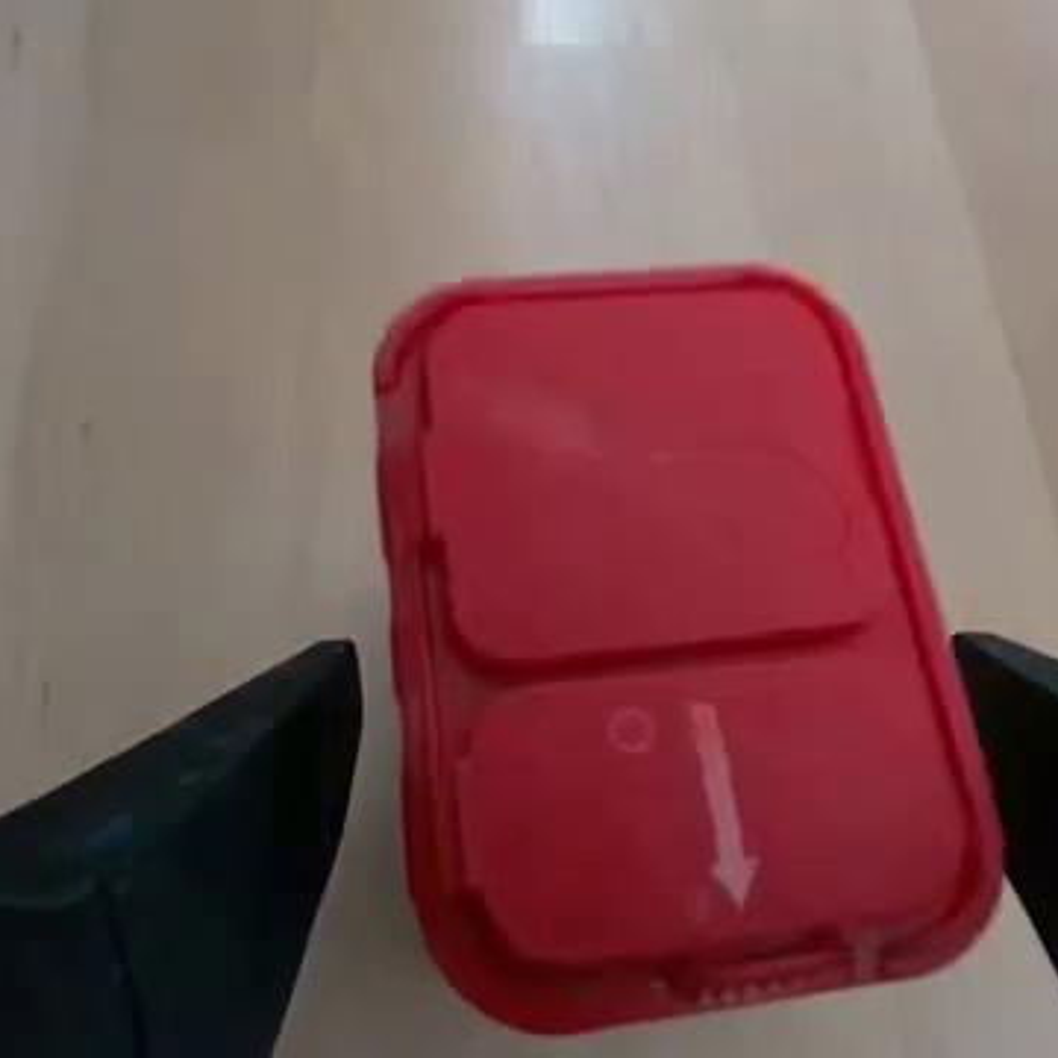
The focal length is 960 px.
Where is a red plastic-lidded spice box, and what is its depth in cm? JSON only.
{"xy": [677, 615], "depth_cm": 7.6}
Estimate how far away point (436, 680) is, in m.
0.075
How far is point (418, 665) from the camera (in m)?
0.075
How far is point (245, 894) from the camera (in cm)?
7.8
